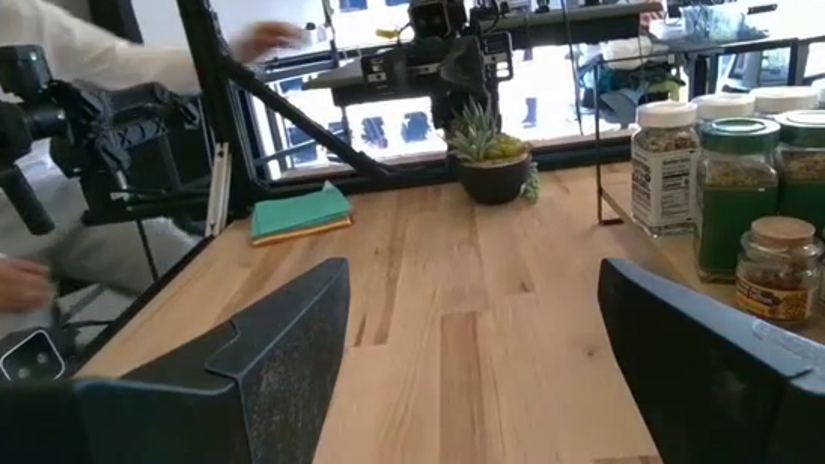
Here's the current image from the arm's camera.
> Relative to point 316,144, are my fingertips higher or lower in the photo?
Lower
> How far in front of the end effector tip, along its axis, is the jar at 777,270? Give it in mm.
Approximately 145 millimeters
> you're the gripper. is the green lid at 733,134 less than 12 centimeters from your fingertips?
No
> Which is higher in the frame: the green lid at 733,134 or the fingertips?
The green lid at 733,134
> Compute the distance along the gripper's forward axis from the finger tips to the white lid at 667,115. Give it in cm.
Approximately 28.0 centimeters
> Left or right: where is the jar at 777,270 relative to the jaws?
Right
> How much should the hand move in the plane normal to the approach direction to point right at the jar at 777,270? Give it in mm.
Right: 185 millimeters; down: 81 millimeters
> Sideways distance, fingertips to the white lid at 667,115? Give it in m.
Right: 0.174 meters
